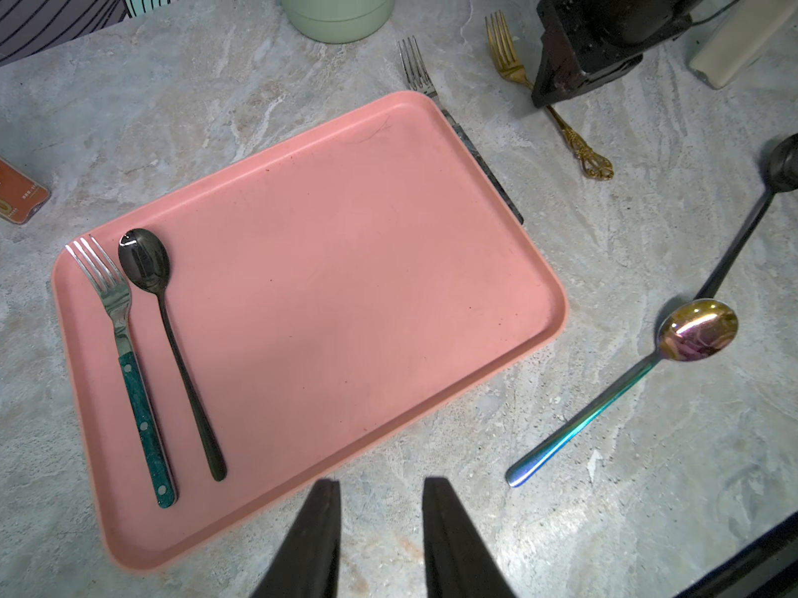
Is 'go left' good advice for getting the gripper to the iridescent spoon seen at <700, 327>, judging by the camera view?

no

With the camera turning rightward, would whatever is at the centre of the current view leave the shot later or earlier than the iridescent spoon seen at <700, 327>?

earlier

After a horizontal flip (left swapped with right), which half of the image would the black spoon seen at <145, 262> be in, left or right?

right

